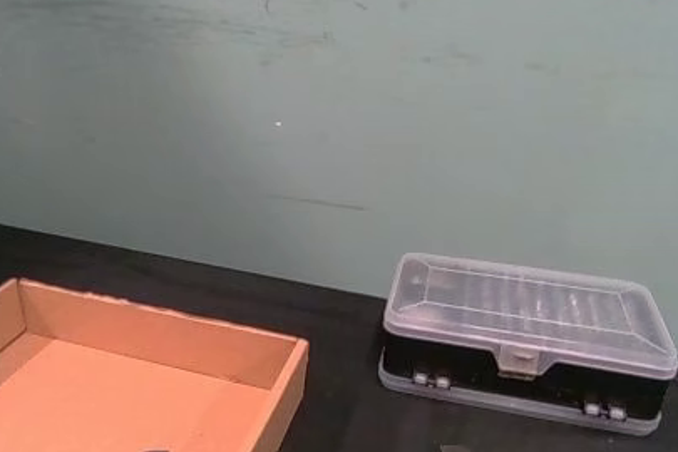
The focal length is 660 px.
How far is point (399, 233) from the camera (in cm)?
76.1
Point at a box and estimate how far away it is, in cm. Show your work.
Position in the image: (529, 340)
Endpoints: (386, 313), (676, 366)
Size in the image = sqrt((676 - 386)^2 + (366 - 313)^2) = 295 px
True size ≈ 15.3 cm
Distance from the camera = focal length * true size / size in the image = 660 * 15.3 / 295 = 34.2 cm
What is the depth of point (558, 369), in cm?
35.8
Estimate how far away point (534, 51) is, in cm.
62.6
